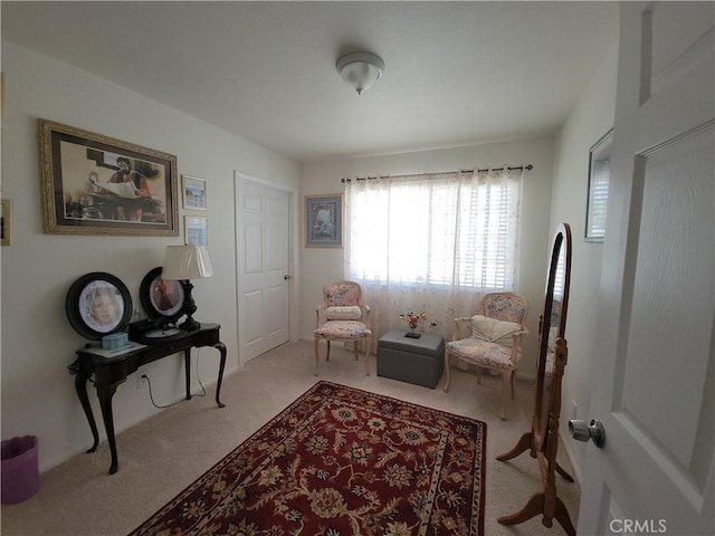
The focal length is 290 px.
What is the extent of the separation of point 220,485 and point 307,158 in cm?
337

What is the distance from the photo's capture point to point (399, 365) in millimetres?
2939

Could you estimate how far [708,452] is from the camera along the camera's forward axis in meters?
0.47

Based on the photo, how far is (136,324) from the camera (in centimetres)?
209

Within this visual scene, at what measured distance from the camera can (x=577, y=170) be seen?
6.80 ft

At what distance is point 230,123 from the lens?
264cm

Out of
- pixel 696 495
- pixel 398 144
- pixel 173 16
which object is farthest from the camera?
pixel 398 144

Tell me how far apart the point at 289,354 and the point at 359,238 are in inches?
66.7

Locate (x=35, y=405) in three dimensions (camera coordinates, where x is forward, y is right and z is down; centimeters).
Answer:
(172, -192, 82)

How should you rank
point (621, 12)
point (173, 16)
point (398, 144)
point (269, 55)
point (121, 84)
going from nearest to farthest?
point (621, 12) < point (173, 16) < point (269, 55) < point (121, 84) < point (398, 144)

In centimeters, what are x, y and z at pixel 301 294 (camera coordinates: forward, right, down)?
(411, -80, 37)

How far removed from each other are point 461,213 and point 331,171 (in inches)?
68.8

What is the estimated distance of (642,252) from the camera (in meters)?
0.65

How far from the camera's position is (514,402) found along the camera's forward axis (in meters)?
2.56

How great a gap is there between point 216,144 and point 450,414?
10.5 ft

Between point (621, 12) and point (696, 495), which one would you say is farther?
point (621, 12)

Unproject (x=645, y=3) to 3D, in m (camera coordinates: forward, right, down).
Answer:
(0.67, 0.67, -0.61)

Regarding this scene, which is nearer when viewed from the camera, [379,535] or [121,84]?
[379,535]

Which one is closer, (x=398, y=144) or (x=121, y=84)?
(x=121, y=84)

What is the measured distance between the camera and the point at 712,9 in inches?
19.2

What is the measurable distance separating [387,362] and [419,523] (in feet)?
5.14

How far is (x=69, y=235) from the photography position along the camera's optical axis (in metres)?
1.82

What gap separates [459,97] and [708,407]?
222 centimetres
